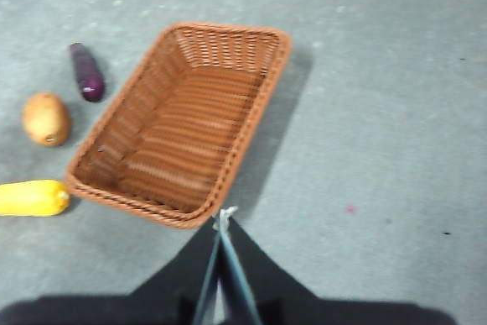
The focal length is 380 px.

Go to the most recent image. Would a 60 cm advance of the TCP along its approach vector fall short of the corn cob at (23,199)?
No
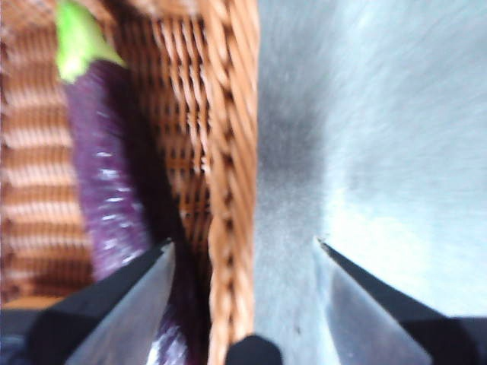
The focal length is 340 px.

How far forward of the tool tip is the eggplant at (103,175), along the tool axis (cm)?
1.8
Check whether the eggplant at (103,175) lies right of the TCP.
No
